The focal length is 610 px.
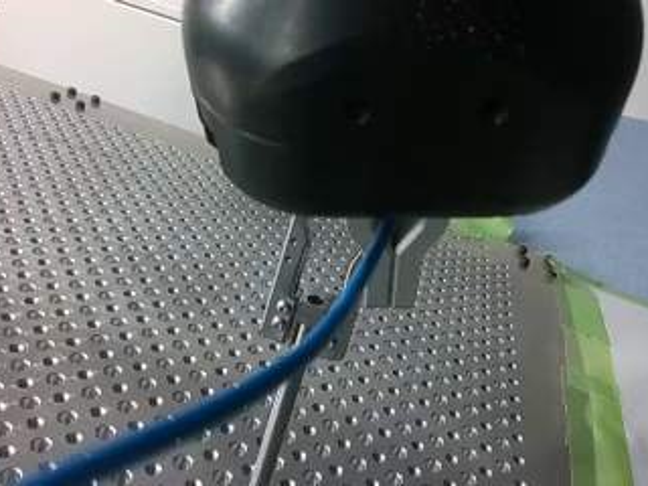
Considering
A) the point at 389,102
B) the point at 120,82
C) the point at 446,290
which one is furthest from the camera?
the point at 120,82

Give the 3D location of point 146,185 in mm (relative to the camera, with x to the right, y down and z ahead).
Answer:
(-156, -51, 552)

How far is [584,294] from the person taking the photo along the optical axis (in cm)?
60.0

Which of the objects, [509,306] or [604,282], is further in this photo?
[604,282]

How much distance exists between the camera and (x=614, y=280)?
0.67m

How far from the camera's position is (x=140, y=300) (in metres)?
0.40

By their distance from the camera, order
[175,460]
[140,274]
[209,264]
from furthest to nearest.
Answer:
[209,264], [140,274], [175,460]

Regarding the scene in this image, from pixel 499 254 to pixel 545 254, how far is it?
102 millimetres

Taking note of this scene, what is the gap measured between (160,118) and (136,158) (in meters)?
0.63

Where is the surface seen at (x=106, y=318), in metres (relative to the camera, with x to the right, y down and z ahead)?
(-0.130, 0.045, 0.371)

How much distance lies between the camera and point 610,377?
465 millimetres

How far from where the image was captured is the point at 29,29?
1.16 metres

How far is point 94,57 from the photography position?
45.89 inches

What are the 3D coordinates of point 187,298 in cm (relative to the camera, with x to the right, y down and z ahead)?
(-9.1, 3.7, 41.2)

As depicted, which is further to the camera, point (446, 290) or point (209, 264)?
point (446, 290)

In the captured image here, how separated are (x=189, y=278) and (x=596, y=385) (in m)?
0.31

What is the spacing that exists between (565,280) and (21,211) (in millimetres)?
496

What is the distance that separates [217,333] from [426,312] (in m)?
0.17

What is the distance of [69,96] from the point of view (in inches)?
27.62

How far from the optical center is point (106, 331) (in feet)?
1.19

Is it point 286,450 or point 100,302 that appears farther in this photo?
point 100,302

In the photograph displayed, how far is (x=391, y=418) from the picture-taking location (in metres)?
0.36

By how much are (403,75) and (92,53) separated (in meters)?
1.22
